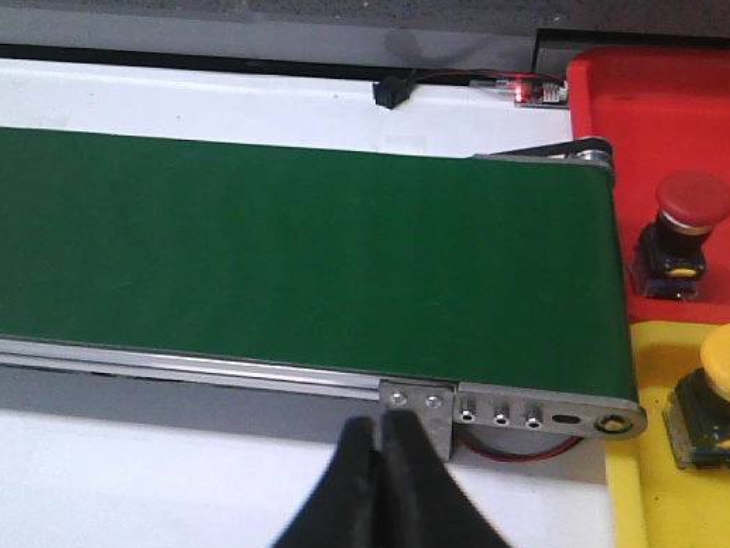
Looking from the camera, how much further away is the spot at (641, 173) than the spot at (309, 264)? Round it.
Around 13 cm
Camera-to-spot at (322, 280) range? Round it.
Around 33 cm
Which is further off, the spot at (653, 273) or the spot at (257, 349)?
The spot at (653, 273)
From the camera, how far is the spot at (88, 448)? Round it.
Around 36 cm
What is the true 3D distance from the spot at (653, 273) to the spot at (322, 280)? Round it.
Around 18 cm
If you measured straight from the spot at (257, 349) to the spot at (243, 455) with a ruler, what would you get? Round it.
Around 7 cm
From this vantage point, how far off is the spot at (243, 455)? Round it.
Around 35 cm
